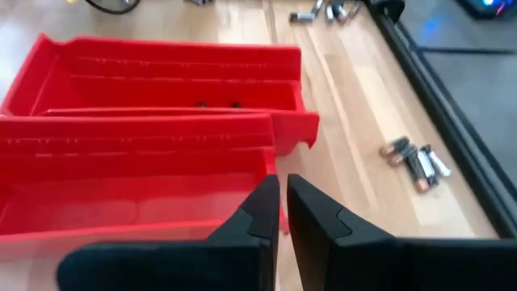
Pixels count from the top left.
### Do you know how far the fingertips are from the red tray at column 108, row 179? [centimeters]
The gap between the jaw tips and the red tray at column 108, row 179 is about 26.1 cm.

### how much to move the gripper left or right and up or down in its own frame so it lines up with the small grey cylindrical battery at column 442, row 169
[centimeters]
The in-plane displacement from the gripper axis to the small grey cylindrical battery at column 442, row 169 amounts to 24.2 cm to the right and 10.4 cm down.

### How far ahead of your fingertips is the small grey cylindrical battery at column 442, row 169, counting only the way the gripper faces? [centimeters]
Along the tool axis, the small grey cylindrical battery at column 442, row 169 sits beyond the tool tip by 22.8 cm.

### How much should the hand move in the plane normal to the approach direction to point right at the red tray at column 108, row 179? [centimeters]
To center the red tray at column 108, row 179 on the tool axis, the gripper moves 18.0 cm to the left and 8.7 cm down.

